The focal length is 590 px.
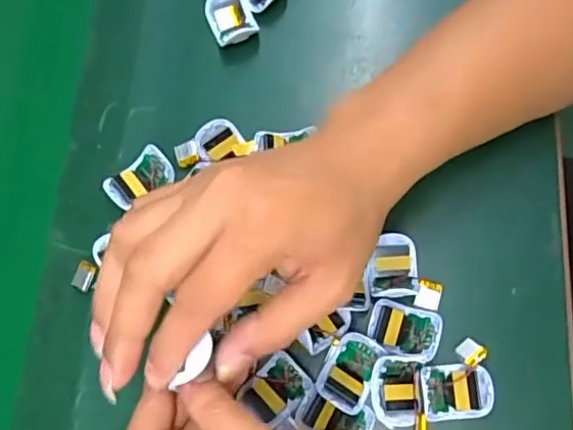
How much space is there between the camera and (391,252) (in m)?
0.368

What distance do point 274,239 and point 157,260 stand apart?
0.050 metres

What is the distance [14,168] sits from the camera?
954mm

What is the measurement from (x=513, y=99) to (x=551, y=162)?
66mm

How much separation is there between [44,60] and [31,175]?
0.600 ft

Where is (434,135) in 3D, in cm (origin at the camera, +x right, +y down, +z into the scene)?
(7.9, -4.2, 30.5)

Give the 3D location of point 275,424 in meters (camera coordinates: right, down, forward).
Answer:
(-0.005, 0.121, 0.348)

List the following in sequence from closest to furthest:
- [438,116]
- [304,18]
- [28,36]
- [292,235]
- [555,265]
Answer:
1. [292,235]
2. [438,116]
3. [555,265]
4. [304,18]
5. [28,36]

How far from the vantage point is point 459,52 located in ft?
1.057

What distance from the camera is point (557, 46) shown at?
1.071 feet

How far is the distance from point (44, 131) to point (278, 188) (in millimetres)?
803

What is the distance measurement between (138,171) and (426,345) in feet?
0.709

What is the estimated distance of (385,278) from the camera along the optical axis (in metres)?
0.367

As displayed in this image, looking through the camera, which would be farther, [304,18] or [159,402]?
[304,18]

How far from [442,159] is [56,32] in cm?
74.5

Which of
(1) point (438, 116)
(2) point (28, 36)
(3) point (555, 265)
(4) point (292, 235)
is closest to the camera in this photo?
(4) point (292, 235)

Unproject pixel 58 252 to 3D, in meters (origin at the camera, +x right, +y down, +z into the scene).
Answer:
(-0.146, 0.024, 0.396)

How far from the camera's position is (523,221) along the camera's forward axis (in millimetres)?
369

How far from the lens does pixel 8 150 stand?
0.939 meters

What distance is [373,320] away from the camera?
0.350 m

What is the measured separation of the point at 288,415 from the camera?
0.352m

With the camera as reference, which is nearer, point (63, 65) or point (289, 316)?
point (289, 316)
